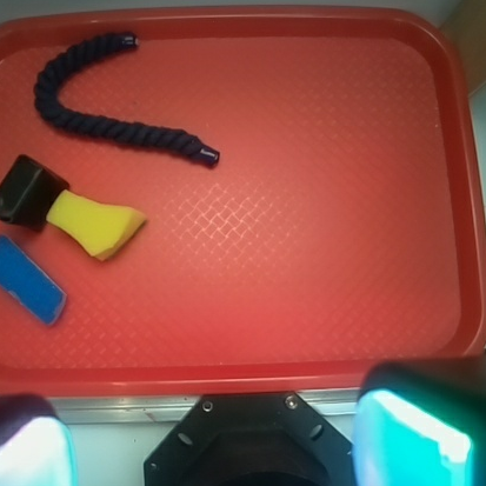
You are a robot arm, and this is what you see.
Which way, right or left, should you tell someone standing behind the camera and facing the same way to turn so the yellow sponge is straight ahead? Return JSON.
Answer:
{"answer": "left"}
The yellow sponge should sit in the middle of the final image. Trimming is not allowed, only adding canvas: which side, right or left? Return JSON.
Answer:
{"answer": "left"}
